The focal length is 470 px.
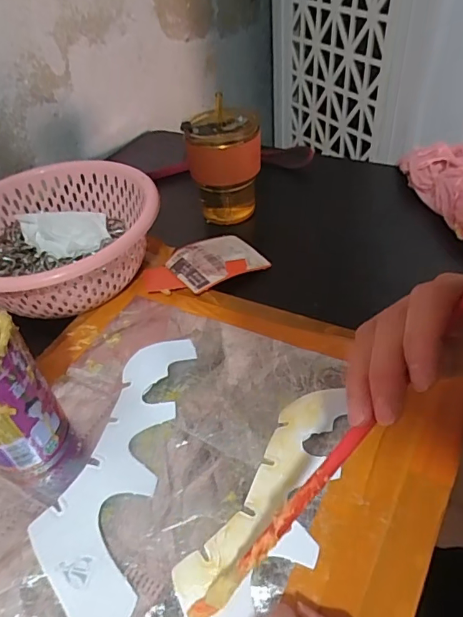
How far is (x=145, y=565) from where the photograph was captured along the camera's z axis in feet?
0.968

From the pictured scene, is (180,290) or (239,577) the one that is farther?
(180,290)

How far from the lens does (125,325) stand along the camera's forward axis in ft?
1.525

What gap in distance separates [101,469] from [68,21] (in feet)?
1.915

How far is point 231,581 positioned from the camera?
0.264m

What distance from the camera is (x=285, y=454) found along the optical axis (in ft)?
1.109

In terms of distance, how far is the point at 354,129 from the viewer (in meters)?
0.821

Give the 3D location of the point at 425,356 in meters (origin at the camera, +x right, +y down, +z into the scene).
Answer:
(0.090, 0.023, 0.222)

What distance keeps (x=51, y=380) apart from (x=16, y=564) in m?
0.163

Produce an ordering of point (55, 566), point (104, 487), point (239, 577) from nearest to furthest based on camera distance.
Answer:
point (239, 577) → point (55, 566) → point (104, 487)

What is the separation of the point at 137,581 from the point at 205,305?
0.858ft

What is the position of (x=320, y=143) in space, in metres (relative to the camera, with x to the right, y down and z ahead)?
(0.169, -0.316, 0.907)

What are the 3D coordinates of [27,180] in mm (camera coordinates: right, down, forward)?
(-244, -152, 545)

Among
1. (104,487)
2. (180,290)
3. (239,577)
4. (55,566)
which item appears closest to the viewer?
(239,577)

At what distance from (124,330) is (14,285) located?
110 mm

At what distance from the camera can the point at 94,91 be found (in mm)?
684

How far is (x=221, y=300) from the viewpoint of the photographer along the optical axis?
0.486 m

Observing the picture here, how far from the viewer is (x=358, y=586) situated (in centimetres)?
27.9

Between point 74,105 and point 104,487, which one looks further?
point 74,105

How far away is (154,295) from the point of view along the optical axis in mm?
492

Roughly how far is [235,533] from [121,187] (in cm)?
40.3

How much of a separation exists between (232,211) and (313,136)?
404 mm

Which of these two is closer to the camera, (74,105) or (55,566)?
(55,566)
